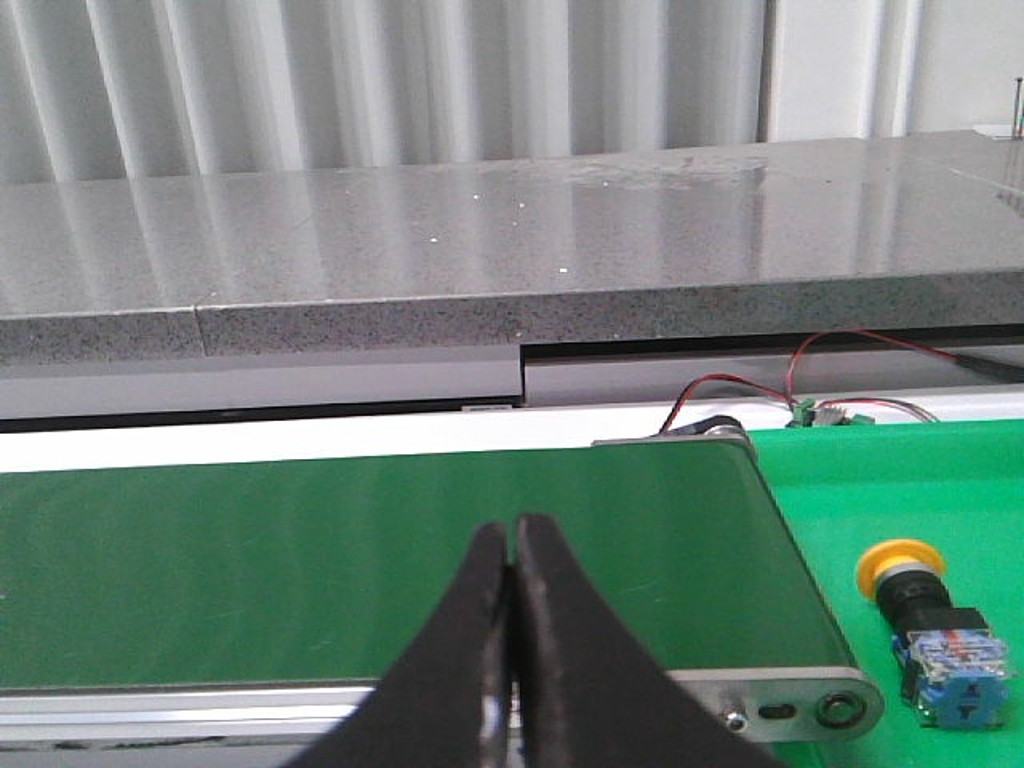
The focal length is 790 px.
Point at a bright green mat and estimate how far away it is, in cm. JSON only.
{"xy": [928, 480], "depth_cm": 46.0}
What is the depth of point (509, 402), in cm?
59.8
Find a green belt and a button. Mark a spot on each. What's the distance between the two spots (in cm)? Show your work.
Green belt: pixel (320, 544), depth ≈ 33.3 cm
Button: pixel (932, 616), depth ≈ 32.5 cm
Offset in the image plane ≈ 25.4 cm
Depth offset = 33.3 − 32.5 = 0.8 cm
Distance = √(offset in the image plane² + depth offset²) = √(25.4² + 0.8²) = 25.4 cm
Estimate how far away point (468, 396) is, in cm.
59.6
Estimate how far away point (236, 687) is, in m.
0.265
